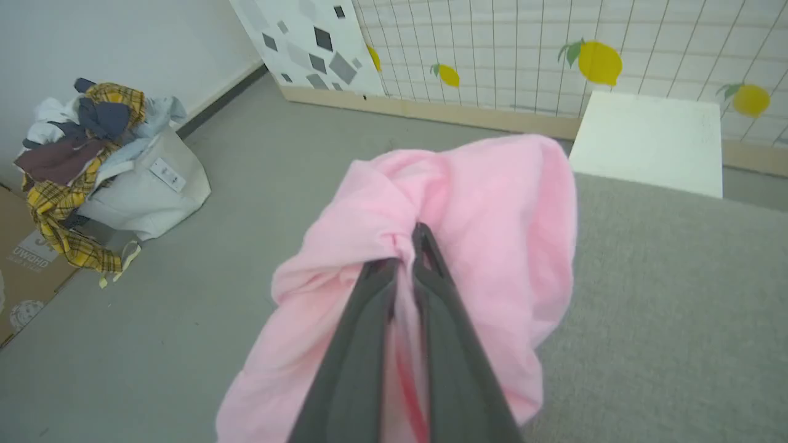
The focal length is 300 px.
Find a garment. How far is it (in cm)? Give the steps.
Pixel: (165, 109)
Opposite edges: (148, 98), (163, 127)
Apparent size = sqrt((163 - 148)^2 + (127 - 98)^2) = 33 px
Physical size: about 9.0 cm
Depth = focal length * physical size / apparent size = 300 * 9.0 / 33 = 81.8 cm
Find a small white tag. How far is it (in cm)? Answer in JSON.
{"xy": [162, 171], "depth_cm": 89.3}
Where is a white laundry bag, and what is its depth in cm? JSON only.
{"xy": [140, 205], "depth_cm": 88.4}
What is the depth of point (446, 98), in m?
0.847
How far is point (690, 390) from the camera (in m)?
0.145
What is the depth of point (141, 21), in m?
1.141
